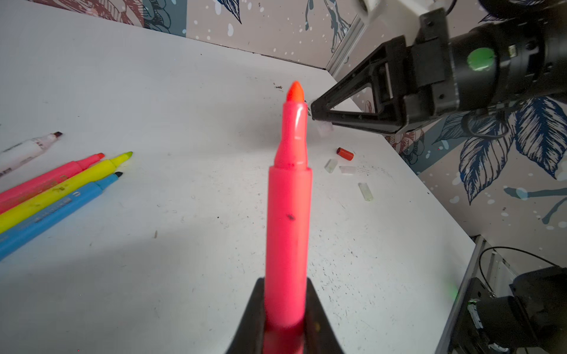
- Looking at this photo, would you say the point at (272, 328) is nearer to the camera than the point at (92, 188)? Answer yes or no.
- Yes
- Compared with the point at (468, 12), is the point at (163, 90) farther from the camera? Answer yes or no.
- No
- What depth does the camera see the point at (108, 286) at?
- 17.5 cm
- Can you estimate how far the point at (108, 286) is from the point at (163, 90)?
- 28.0 cm
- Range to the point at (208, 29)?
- 51.3 cm
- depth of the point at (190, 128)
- 31.6 cm
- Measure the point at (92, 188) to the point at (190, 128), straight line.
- 14.9 cm
